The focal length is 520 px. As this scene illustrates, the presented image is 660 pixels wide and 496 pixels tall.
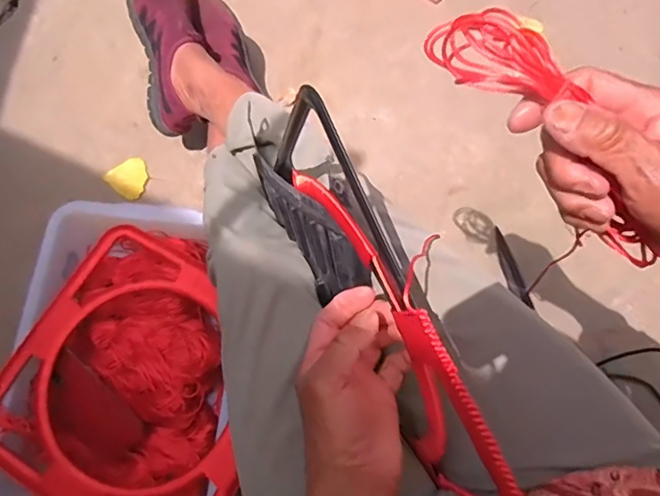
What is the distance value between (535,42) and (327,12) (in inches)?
29.79

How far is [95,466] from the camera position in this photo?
0.687 meters

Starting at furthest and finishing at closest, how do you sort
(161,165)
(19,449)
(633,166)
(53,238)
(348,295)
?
1. (161,165)
2. (53,238)
3. (19,449)
4. (348,295)
5. (633,166)

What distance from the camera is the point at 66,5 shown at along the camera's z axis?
928 mm

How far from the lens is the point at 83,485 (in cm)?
61.7

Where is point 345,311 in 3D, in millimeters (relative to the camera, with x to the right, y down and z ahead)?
(10, 46, 383)

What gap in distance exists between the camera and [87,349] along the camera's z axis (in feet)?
2.279

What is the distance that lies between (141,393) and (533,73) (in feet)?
1.987

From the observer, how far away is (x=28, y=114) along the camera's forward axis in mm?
880

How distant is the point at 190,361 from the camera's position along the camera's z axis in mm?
672

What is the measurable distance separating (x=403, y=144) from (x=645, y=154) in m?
0.627

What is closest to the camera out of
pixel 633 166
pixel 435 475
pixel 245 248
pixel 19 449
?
pixel 633 166

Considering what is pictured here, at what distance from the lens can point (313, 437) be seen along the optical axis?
1.043 feet

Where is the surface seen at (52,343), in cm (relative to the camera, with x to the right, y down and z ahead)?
(-36.1, 12.3, 66.5)

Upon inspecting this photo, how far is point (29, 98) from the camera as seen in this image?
0.886 metres

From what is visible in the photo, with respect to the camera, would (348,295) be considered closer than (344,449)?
No

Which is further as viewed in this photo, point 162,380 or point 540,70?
point 162,380

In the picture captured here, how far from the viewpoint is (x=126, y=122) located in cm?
88.1

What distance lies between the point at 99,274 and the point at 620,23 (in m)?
0.969

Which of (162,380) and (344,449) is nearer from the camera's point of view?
(344,449)

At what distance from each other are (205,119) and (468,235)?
1.426ft

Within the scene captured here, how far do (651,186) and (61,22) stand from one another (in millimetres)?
991

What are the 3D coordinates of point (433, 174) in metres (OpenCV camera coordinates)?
(0.166, -0.119, 0.858)
